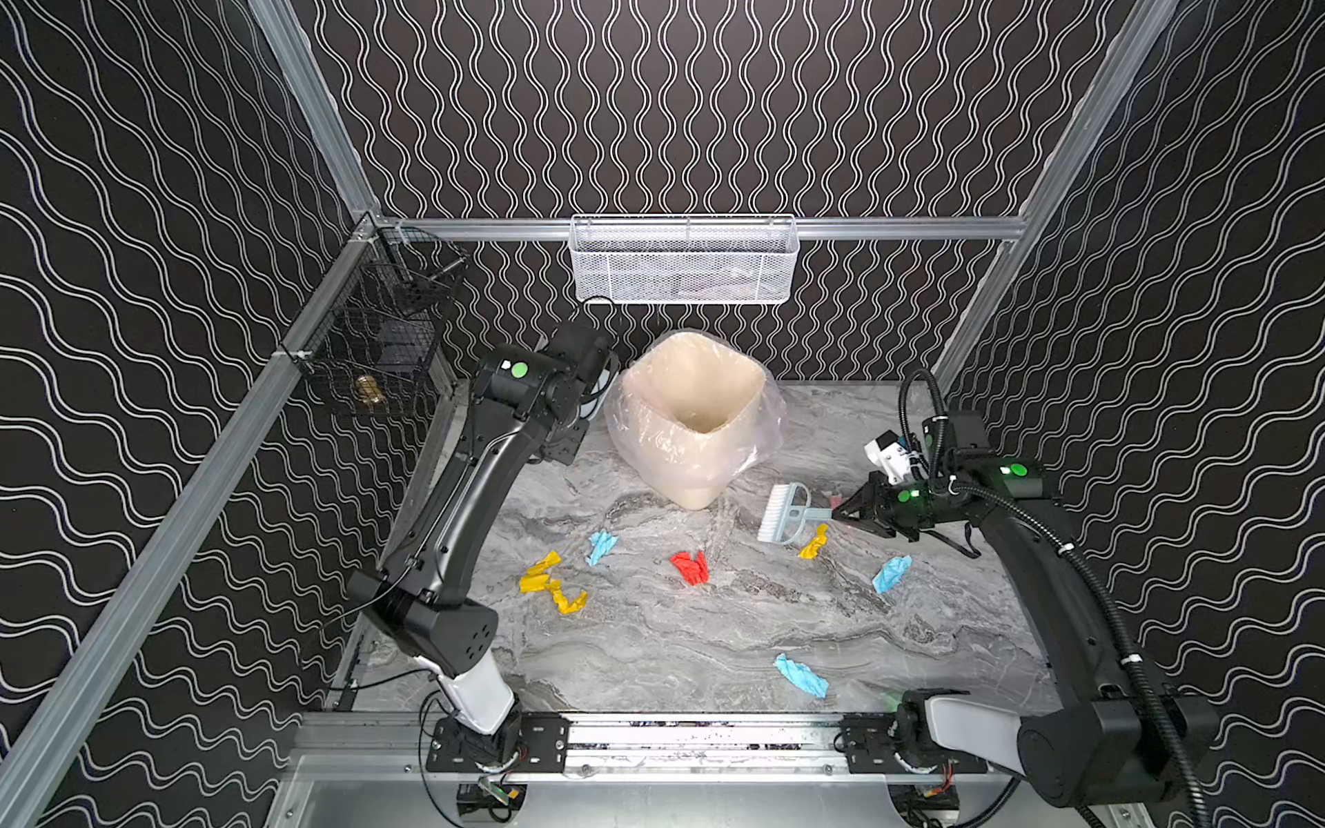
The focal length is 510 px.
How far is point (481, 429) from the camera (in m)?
0.47
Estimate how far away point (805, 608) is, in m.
0.89
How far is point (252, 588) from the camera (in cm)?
68.4
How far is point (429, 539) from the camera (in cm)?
43.8
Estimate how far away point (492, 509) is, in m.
0.47
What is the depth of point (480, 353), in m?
1.20
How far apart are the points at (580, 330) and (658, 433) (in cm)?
29.2
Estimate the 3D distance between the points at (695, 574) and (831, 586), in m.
0.24
